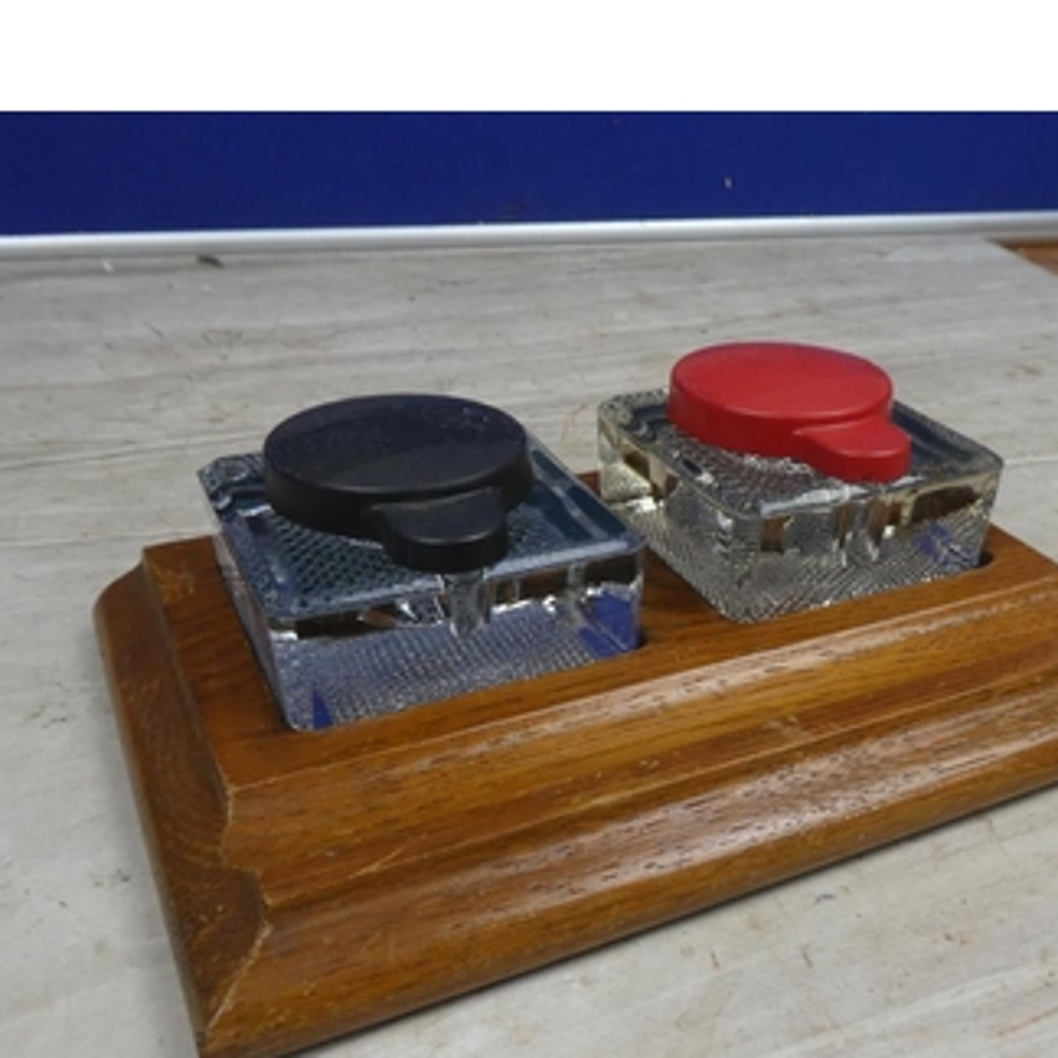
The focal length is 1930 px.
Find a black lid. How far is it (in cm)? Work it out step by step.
Location: (403, 475)
Opposite edges: (266, 458), (527, 491)
Apparent span = sqrt((527 - 266)^2 + (491 - 458)^2) = 263 px
Actual span: about 5.1 cm
Distance from the camera = focal length * actual span / apparent span = 1930 * 5.1 / 263 = 37.4 cm
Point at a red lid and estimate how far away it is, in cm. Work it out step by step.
Location: (791, 406)
Opposite edges: (671, 377), (912, 445)
Apparent span = sqrt((912 - 671)^2 + (445 - 377)^2) = 250 px
Actual span: about 5.3 cm
Distance from the camera = focal length * actual span / apparent span = 1930 * 5.3 / 250 = 40.9 cm
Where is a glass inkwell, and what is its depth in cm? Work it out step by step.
Location: (416, 556)
Opposite edges: (217, 540), (641, 576)
Apparent span = sqrt((641 - 217)^2 + (576 - 540)^2) = 426 px
Actual span: about 8.4 cm
Distance from the camera = focal length * actual span / apparent span = 1930 * 8.4 / 426 = 38.1 cm
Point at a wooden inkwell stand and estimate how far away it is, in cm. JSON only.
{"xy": [586, 775], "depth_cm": 37.8}
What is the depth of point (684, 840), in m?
0.371
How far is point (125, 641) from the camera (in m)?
0.420
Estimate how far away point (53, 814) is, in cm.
39.7
